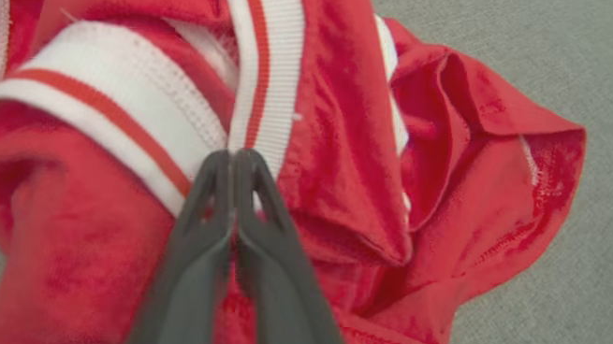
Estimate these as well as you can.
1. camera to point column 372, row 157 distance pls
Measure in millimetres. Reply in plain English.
The camera is separated from point column 372, row 157 by 117 millimetres.
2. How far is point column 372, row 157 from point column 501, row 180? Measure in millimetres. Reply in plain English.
The distance separating point column 372, row 157 and point column 501, row 180 is roughly 106 millimetres.
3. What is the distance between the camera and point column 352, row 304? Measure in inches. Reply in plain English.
Along the camera's viewing axis, point column 352, row 304 is 5.5 inches out.
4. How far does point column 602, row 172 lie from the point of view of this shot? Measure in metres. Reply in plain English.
The depth of point column 602, row 172 is 0.271 metres.
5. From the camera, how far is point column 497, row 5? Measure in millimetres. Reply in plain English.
The z-distance from the camera to point column 497, row 5 is 302 millimetres.
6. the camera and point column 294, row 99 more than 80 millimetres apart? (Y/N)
Y
